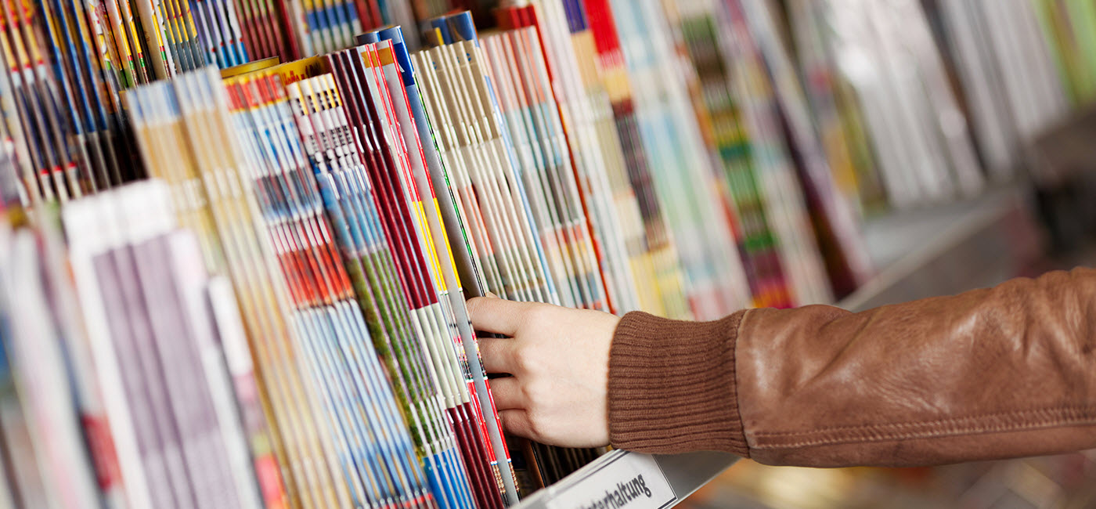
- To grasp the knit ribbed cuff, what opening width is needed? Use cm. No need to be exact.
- About 9 centimeters
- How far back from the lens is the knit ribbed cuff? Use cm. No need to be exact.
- About 54 centimeters
